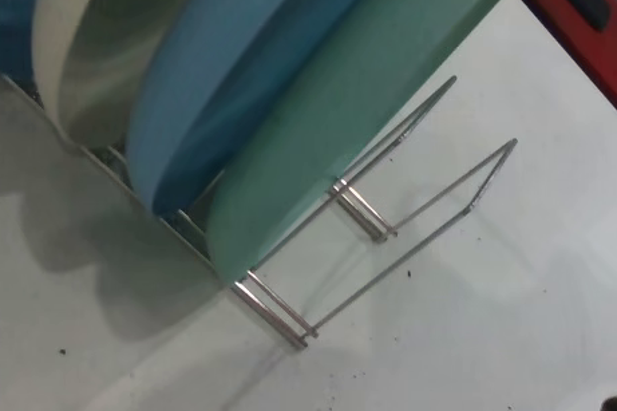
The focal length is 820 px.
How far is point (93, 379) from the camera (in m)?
0.295
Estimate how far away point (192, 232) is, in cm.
34.7
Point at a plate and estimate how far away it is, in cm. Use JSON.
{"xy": [407, 26], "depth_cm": 20.5}
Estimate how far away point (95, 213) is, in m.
0.326
